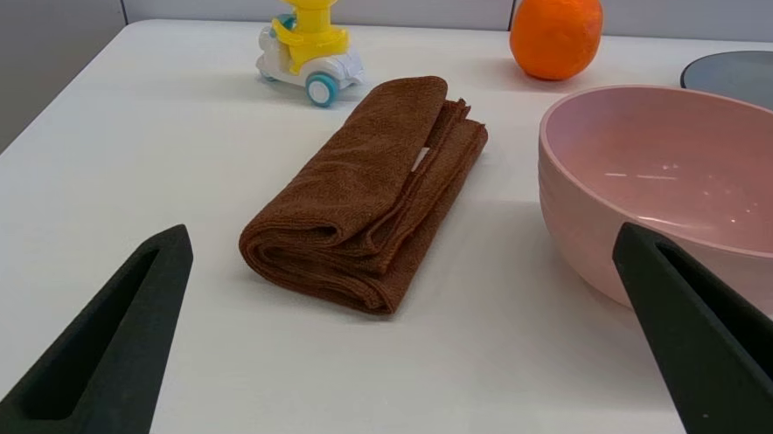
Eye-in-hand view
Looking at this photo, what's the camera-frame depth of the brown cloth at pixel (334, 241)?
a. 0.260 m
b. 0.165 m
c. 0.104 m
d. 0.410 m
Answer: a. 0.260 m
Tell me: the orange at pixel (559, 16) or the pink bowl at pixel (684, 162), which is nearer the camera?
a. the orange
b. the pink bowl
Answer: b. the pink bowl
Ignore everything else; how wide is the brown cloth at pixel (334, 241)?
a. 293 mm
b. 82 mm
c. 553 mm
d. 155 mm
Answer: b. 82 mm
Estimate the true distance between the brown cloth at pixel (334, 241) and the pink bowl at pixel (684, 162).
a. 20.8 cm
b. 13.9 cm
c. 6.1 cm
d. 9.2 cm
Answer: a. 20.8 cm
